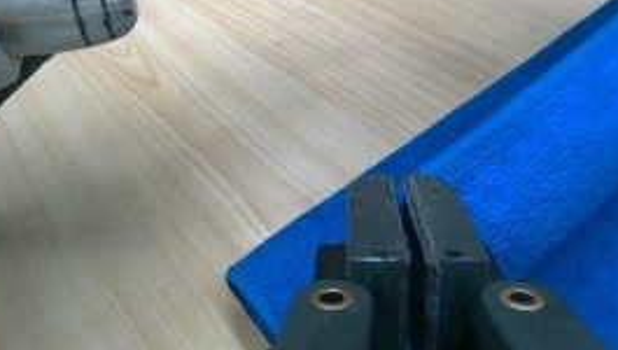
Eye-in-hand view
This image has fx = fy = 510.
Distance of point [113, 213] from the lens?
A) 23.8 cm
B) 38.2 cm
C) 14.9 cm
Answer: A
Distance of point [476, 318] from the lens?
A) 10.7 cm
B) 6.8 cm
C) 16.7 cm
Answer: B
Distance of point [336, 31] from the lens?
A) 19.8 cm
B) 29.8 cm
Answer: B
